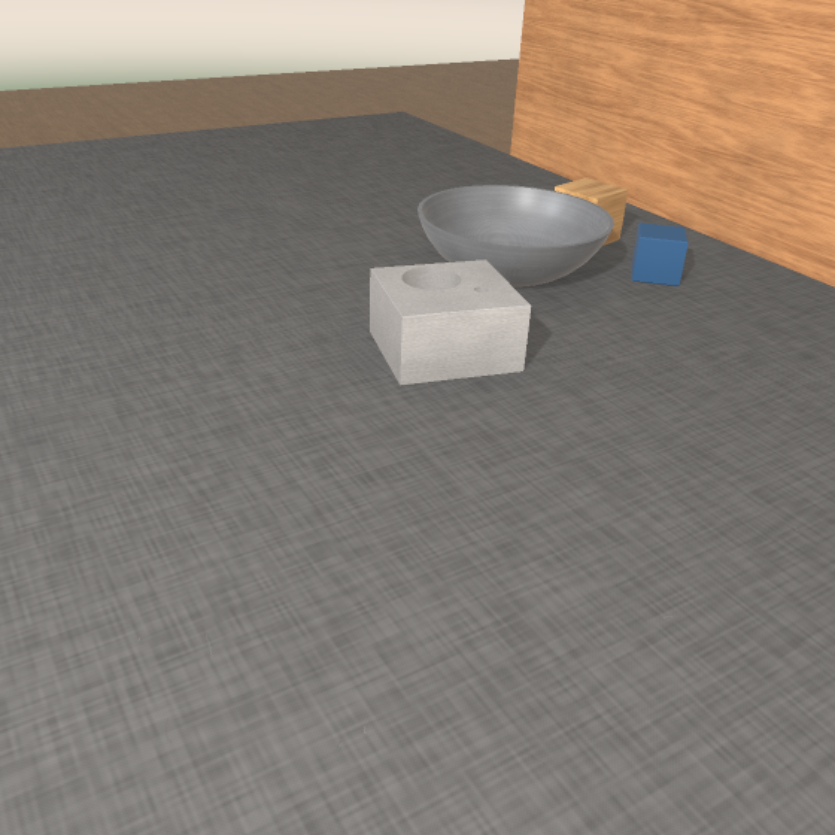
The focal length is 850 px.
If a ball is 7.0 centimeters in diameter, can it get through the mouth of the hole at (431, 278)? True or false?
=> False
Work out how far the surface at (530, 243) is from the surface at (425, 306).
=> 22.6 centimeters
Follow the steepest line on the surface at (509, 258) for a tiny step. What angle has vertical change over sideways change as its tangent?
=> 65°
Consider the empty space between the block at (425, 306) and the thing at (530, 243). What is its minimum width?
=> 2.5 centimeters
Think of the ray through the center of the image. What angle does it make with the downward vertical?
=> 59°
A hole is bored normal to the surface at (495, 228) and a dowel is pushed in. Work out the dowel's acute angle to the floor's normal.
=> 44°
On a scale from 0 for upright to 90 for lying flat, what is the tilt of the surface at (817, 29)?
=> 0°
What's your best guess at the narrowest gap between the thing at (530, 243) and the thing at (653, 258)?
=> 2.2 centimeters
